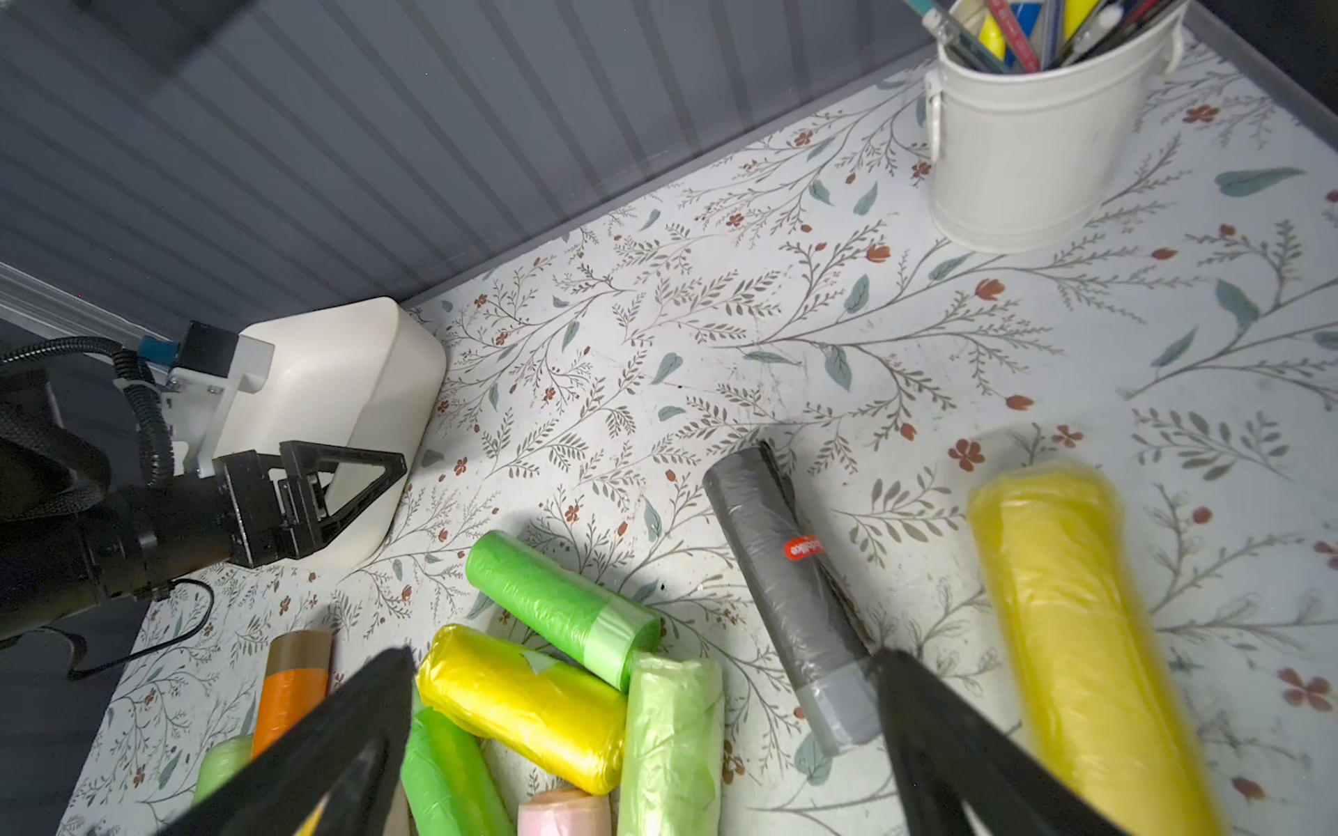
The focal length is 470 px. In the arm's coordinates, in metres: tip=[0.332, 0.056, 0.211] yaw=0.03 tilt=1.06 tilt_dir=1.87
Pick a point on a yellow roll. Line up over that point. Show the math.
Yellow roll: at (1112, 738)
Going straight down, the gripper lands at: (799, 698)
Gap right in the picture ≈ 0.111 m
Gap up in the picture ≈ -0.012 m
Picture right, in the arm's axes = (cos(yaw), sin(yaw)) = (cos(0.03), sin(0.03)) = (1.000, 0.030)
Picture up, in the arm's axes = (-sin(yaw), cos(yaw)) = (-0.030, 1.000)
Move = gap right * picture right + gap up * picture up = 0.111 * (1.000, 0.030) + (-0.012) * (-0.030, 1.000) = (0.111, -0.009) m
New position = tip + move = (0.332, 0.056) + (0.111, -0.009) = (0.443, 0.047) m
Length of the move = sqrt(0.111^2 + (-0.009)^2) = 0.111 m
Lined up to begin with (within 0.02 m)? 0.111 >= 0.02, so no
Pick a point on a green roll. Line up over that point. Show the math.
Green roll: at (582, 616)
Going straight down, the gripper lands at: (799, 698)
Gap right in the picture ≈ -0.123 m
Gap up in the picture ≈ 0.040 m
Picture right, in the arm's axes = (cos(yaw), sin(yaw)) = (cos(0.03), sin(0.03)) = (1.000, 0.030)
Picture up, in the arm's axes = (-sin(yaw), cos(yaw)) = (-0.030, 1.000)
Move = gap right * picture right + gap up * picture up = -0.123 * (1.000, 0.030) + 0.040 * (-0.030, 1.000) = (-0.124, 0.036) m
New position = tip + move = (0.332, 0.056) + (-0.124, 0.036) = (0.208, 0.092) m
Length of the move = sqrt((-0.124)^2 + 0.036^2) = 0.129 m
Lined up to begin with (within 0.02 m)? 0.129 >= 0.02, so no
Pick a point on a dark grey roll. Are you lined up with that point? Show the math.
Dark grey roll: at (782, 559)
Going straight down, the gripper lands at: (799, 698)
Gap right in the picture ≈ 0.001 m
Gap up in the picture ≈ 0.060 m
Picture right, in the arm's axes = (cos(yaw), sin(yaw)) = (cos(0.03), sin(0.03)) = (1.000, 0.030)
Picture up, in the arm's axes = (-sin(yaw), cos(yaw)) = (-0.030, 1.000)
Move = gap right * picture right + gap up * picture up = 0.001 * (1.000, 0.030) + 0.060 * (-0.030, 1.000) = (-0.001, 0.060) m
New position = tip + move = (0.332, 0.056) + (-0.001, 0.060) = (0.331, 0.116) m
Length of the move = sqrt((-0.001)^2 + 0.060^2) = 0.060 m
Lined up (within 0.02 m)? 0.060 >= 0.02, so no
